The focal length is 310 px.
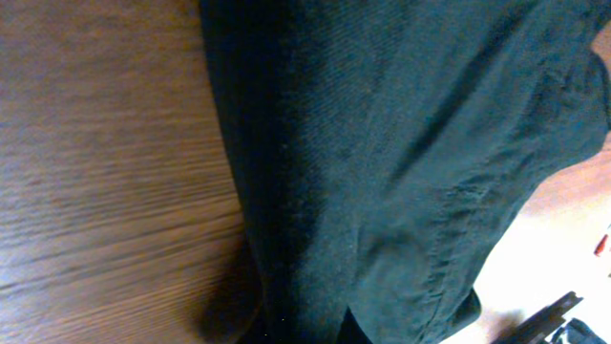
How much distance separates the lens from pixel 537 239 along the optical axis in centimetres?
35.0

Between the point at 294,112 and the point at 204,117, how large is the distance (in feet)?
0.10

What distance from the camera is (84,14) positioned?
0.08 metres

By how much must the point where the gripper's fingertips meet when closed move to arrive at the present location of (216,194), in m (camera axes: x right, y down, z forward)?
(-0.035, -0.025, 0.028)

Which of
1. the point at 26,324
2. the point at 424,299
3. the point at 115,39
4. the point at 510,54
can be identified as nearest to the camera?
the point at 115,39

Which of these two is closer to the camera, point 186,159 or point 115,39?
point 115,39

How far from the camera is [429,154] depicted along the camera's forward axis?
0.574 ft

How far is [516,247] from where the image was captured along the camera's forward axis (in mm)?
327

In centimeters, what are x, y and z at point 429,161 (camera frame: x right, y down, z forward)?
(7.0, -0.7, 17.8)

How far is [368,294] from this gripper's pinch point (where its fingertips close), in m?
0.12

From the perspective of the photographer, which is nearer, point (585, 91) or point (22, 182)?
point (22, 182)

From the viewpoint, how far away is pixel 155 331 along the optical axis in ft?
0.45

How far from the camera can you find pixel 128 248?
11.5 centimetres

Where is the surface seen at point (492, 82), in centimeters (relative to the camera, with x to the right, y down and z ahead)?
(10.9, -5.3, 18.0)

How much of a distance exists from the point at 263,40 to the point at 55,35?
0.181 feet

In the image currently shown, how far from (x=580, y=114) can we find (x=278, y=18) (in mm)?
294

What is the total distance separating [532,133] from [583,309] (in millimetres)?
663

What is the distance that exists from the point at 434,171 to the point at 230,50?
0.14m

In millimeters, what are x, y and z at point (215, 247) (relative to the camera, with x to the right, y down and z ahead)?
(-39, 32, 134)

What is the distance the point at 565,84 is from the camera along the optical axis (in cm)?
23.0

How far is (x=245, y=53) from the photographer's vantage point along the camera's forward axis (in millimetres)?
99

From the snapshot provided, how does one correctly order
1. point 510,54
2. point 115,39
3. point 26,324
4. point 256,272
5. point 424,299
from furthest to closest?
point 424,299, point 510,54, point 256,272, point 26,324, point 115,39

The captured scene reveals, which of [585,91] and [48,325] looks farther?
[585,91]

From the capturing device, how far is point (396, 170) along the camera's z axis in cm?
16.6

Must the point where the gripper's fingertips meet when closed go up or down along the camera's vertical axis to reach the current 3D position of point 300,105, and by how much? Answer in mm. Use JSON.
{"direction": "up", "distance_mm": 57}

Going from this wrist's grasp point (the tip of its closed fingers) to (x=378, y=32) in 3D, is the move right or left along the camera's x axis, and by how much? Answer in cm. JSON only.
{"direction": "right", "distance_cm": 2.9}

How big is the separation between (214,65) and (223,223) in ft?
0.21
